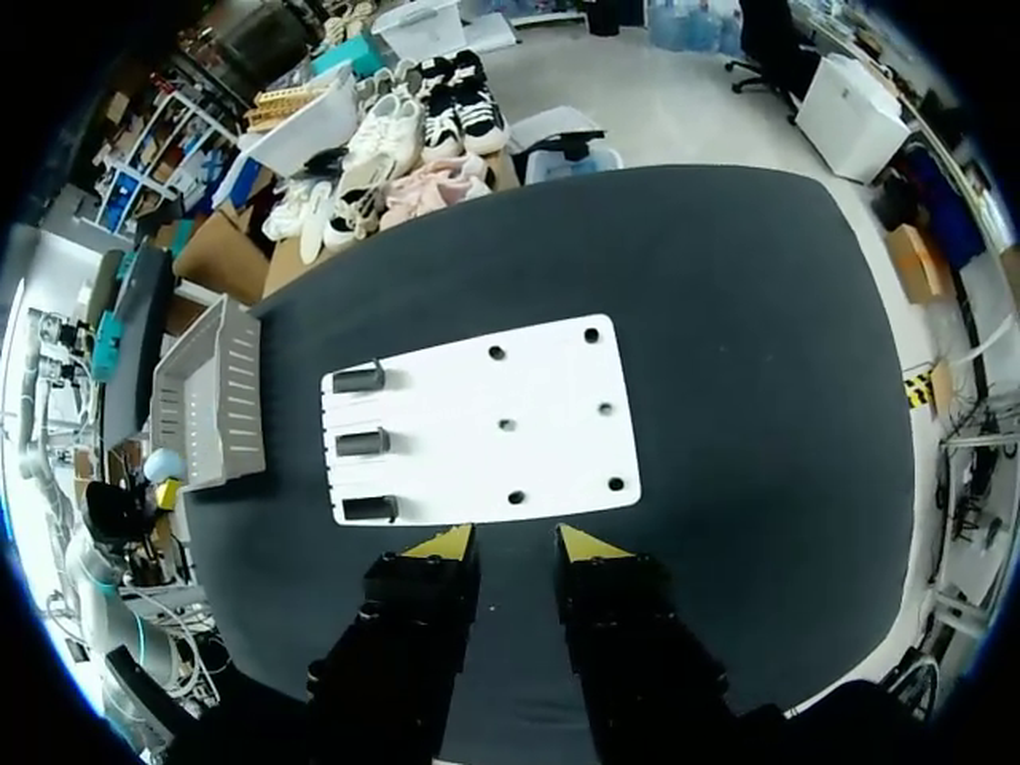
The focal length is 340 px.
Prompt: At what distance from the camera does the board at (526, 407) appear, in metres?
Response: around 0.275 m

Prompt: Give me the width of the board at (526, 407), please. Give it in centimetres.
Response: around 15.9 cm

